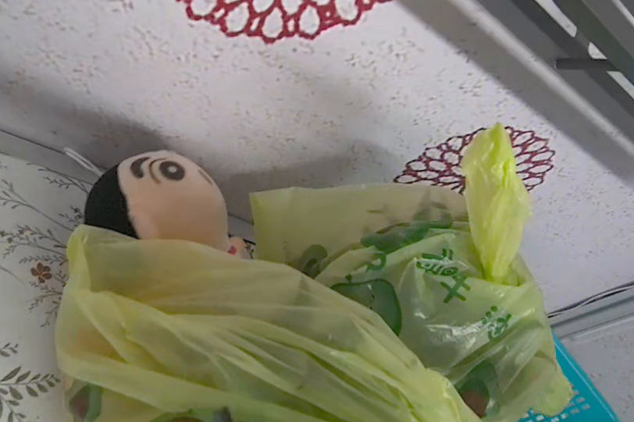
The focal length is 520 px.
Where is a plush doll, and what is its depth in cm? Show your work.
Pixel: (162, 197)
Opposite edges: (92, 185), (226, 205)
Size in the image = sqrt((226 - 92)^2 + (205 - 185)^2) = 135 px
Physical size ≈ 10.2 cm
Distance from the camera = focal length * physical size / size in the image = 520 * 10.2 / 135 = 39.3 cm
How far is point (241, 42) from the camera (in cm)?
36.7
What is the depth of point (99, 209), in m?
0.38
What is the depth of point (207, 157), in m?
0.46
